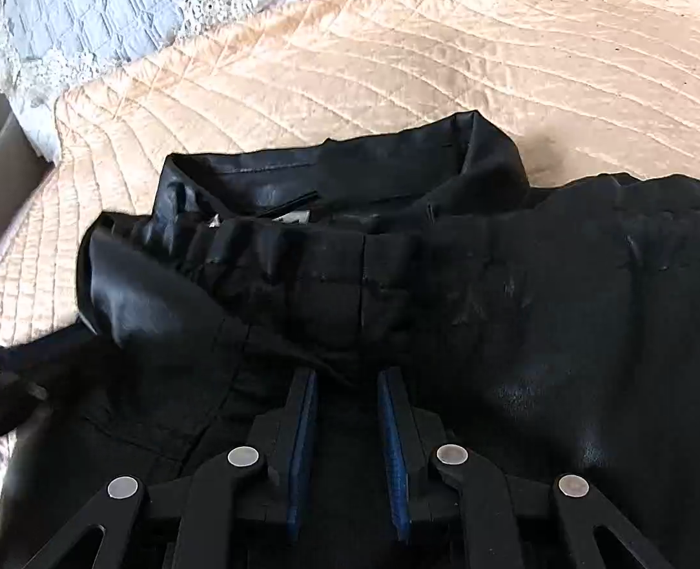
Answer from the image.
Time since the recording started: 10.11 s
**Question:** Need to know the nearer one: the surface at (259, 197) or the bedspread at (478, 55). Reply in plain English.
**Answer:** Should be the surface at (259, 197).

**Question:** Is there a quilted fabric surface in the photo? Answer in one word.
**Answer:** Yes

**Question:** How far is the trousers at (638, 332) from where the picture was taken? (Unit: cm) Round it. Reply in plain English.
**Answer:** 9 centimeters or so.

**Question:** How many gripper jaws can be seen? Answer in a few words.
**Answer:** Two jaws

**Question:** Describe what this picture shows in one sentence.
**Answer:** A black two-jawed gripper is held over a shiny black garment with a gathered waistband, laid out on a peach quilted cover.

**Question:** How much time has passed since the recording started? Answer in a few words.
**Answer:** 10.11 s

